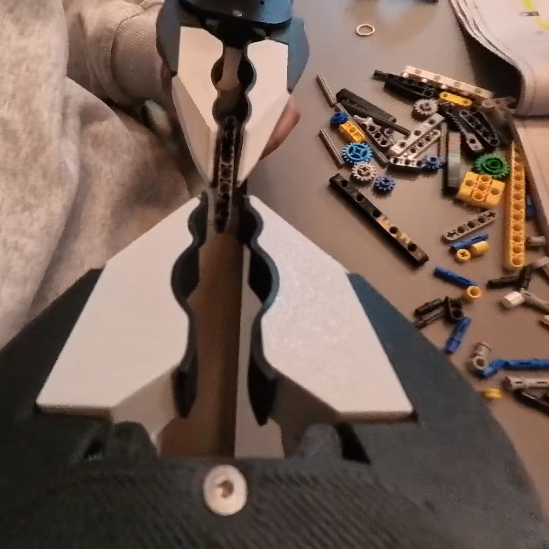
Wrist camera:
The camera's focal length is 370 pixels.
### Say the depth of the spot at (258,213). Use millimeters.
about 118 mm

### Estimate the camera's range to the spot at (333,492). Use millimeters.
about 55 mm

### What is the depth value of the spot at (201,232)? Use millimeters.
about 117 mm

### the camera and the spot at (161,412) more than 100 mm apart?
no

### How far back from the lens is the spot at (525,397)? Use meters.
about 0.227 m

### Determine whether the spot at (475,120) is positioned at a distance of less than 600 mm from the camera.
yes

